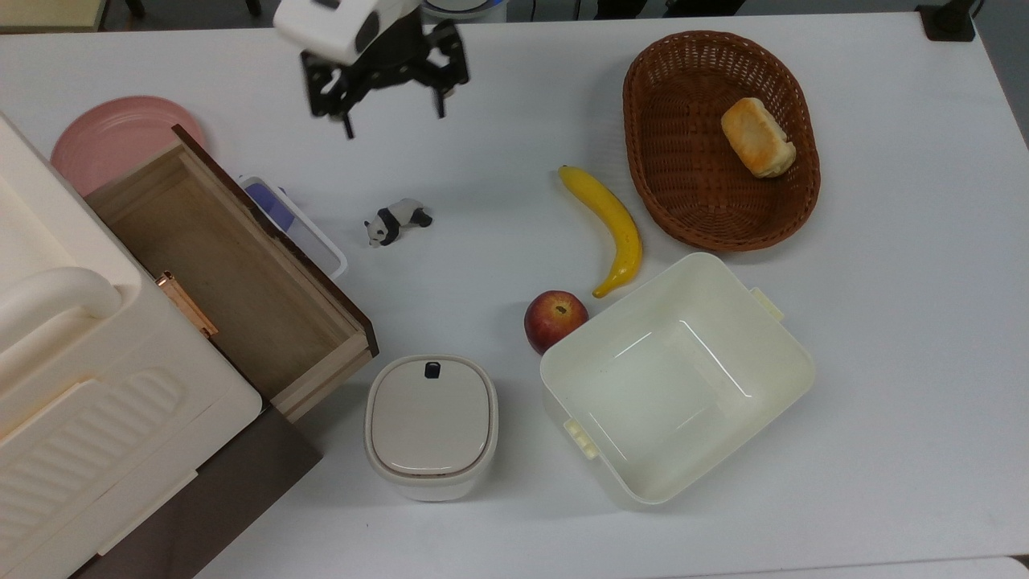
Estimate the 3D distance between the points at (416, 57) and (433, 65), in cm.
4.5
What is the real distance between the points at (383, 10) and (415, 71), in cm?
11.5
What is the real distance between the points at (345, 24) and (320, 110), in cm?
15.8
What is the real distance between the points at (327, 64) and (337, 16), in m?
0.115
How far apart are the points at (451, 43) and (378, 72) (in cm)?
6.9
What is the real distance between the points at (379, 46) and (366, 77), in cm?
5.7
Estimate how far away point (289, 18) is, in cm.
50.7
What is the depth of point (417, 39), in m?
0.590
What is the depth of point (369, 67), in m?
0.623
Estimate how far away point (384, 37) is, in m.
0.566
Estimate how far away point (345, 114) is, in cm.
66.5
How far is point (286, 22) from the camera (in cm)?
50.8
